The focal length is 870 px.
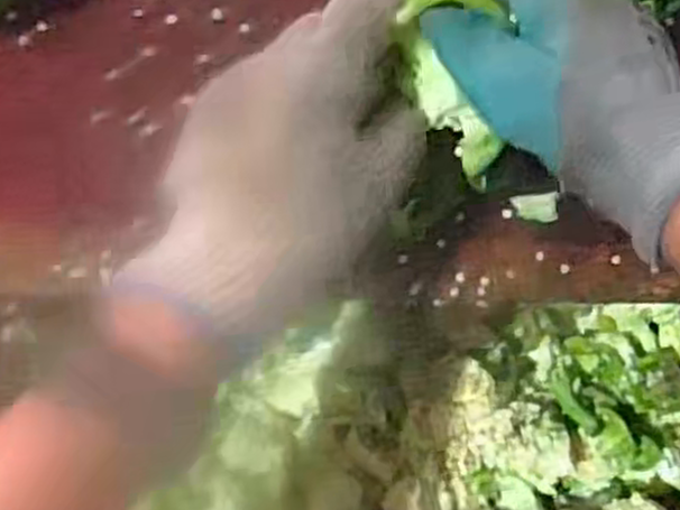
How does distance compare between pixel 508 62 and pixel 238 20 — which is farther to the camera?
pixel 238 20

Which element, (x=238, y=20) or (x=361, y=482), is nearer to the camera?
(x=238, y=20)

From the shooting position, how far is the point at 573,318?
0.56 metres

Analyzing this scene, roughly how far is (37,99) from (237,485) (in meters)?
0.23

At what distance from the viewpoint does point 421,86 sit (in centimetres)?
36.2

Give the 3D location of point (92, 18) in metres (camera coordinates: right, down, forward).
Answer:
(-0.112, -0.109, 0.405)

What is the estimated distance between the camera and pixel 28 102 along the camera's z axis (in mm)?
403

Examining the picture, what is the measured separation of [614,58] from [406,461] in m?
0.27

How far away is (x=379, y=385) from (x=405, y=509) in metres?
0.07

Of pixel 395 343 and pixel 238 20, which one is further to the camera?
pixel 395 343

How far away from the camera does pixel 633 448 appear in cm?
51.0

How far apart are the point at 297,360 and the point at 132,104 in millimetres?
188

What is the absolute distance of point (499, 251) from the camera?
0.41 meters

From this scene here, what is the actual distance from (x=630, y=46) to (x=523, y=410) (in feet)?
0.84

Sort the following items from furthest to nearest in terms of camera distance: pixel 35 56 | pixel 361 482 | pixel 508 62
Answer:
pixel 361 482, pixel 35 56, pixel 508 62

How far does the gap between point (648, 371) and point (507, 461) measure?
0.11 metres

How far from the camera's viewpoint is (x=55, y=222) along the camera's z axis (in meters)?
0.40

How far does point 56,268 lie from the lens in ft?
1.30

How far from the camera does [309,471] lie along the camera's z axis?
492mm

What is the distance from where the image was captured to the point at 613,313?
567 mm

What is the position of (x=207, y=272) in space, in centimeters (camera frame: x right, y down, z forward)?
(-4.5, 0.6, 30.2)

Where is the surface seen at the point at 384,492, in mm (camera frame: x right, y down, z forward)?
(25, 131, 485)

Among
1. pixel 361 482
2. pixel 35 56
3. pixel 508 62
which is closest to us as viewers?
pixel 508 62
